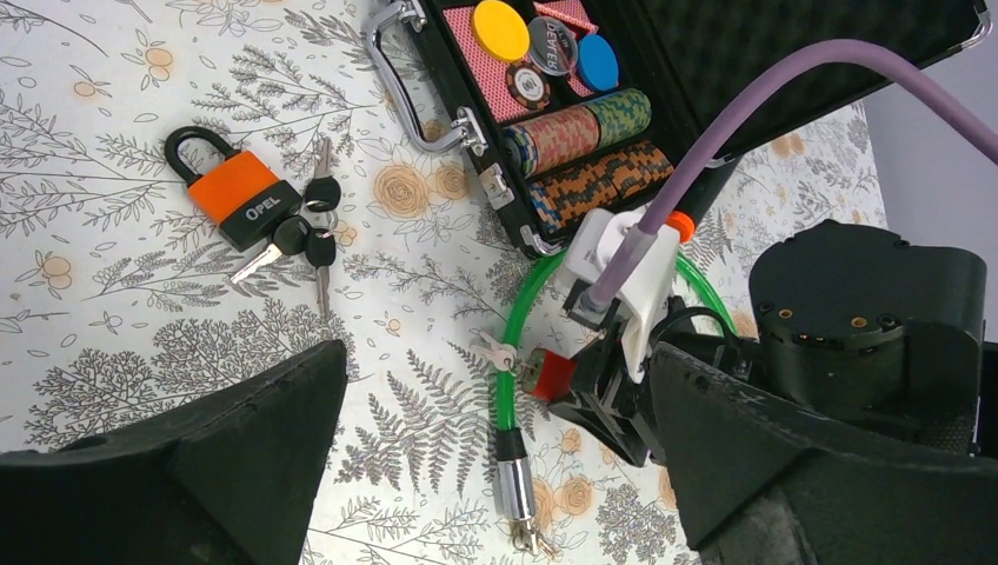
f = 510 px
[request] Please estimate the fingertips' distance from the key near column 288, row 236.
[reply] 19.6 cm
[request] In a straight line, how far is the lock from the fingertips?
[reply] 20.2 cm
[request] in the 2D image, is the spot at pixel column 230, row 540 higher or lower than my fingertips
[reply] lower
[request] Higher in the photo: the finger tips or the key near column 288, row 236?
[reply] the key near column 288, row 236
